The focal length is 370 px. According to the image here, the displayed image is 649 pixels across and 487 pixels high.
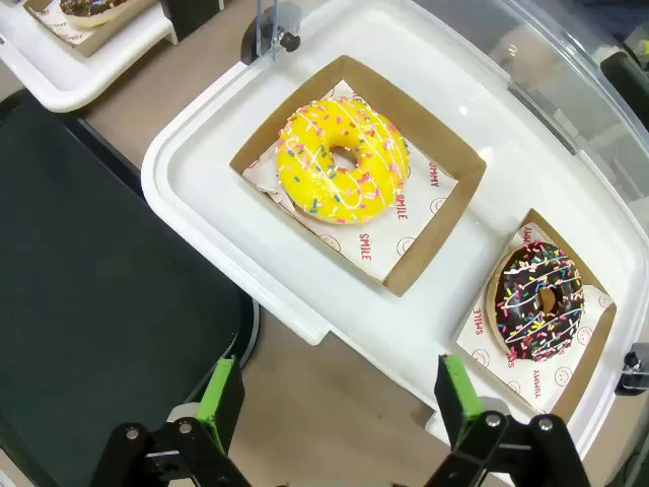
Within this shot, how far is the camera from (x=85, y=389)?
223 mm

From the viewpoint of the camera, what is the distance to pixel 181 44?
0.267 m

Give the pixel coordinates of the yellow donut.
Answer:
[342,159]

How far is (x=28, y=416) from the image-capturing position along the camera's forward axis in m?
0.218

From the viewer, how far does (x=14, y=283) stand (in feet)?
0.786

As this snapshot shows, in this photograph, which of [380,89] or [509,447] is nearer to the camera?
[509,447]

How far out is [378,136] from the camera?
218 millimetres

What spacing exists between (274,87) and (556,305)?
0.813 ft

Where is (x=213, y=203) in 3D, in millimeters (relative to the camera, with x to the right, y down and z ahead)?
(-67, -33, 228)

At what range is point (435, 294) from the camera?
0.228 meters

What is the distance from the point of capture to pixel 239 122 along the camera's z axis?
0.787 ft

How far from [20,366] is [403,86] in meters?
0.387

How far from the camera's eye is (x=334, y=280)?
22.3 centimetres

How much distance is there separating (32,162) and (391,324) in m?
0.334

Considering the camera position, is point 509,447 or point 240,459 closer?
point 509,447

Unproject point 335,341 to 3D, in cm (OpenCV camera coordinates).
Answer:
(1.1, 5.5, 23.2)

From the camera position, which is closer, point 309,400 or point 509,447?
point 509,447

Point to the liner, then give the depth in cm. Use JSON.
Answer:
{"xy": [350, 238], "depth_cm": 22.9}

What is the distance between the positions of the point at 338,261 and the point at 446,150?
0.349 ft
